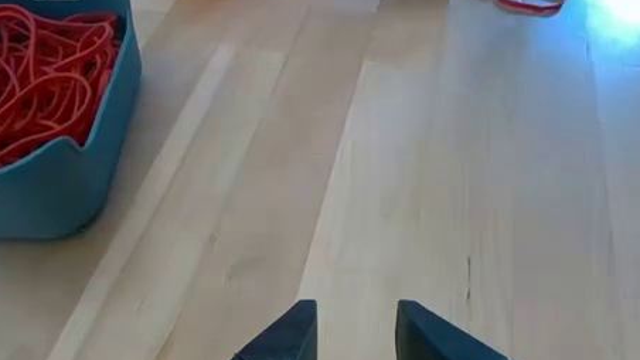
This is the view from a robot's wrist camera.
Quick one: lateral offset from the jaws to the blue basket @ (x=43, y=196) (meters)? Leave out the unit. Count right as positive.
-0.123

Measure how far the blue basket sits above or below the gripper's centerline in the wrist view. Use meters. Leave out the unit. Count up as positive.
0.009

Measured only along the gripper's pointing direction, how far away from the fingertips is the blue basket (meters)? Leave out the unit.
0.086

